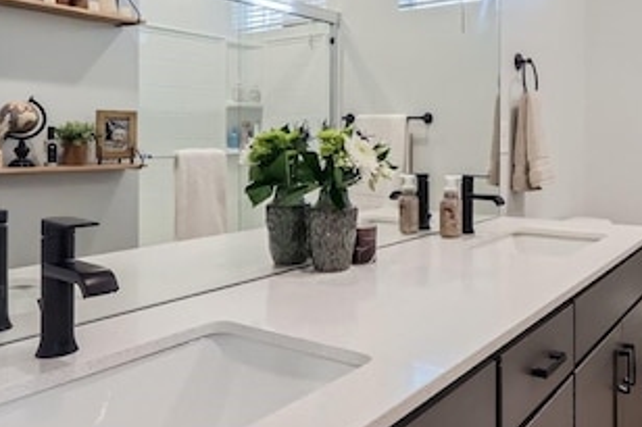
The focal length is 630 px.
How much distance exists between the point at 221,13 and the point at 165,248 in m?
0.46

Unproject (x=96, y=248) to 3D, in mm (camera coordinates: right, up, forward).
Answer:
(-360, -51, 1129)

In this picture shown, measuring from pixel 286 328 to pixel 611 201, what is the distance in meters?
2.37

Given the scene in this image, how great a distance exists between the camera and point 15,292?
103 cm

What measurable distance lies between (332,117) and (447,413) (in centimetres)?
88

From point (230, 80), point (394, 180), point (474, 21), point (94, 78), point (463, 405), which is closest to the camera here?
point (463, 405)

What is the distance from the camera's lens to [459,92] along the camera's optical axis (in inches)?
79.8

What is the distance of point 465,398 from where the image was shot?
2.83ft

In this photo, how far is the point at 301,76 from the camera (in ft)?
4.80

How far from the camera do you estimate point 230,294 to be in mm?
1226

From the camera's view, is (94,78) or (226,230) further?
(226,230)

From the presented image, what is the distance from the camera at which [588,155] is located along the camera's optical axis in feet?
9.60

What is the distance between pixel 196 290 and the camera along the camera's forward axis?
123 centimetres

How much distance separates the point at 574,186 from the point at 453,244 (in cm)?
135

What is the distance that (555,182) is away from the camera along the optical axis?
263 cm

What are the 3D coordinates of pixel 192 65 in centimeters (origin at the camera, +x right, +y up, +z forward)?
(-23, 28, 121)

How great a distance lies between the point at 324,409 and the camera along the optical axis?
2.34 feet

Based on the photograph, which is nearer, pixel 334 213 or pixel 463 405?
pixel 463 405

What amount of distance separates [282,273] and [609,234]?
1060mm

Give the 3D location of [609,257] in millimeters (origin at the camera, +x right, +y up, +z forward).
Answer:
(707, -108, 1460)

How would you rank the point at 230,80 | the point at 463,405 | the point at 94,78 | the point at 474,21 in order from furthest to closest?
the point at 474,21 > the point at 230,80 > the point at 94,78 > the point at 463,405

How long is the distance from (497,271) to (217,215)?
610 millimetres

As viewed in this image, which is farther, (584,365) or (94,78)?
(584,365)
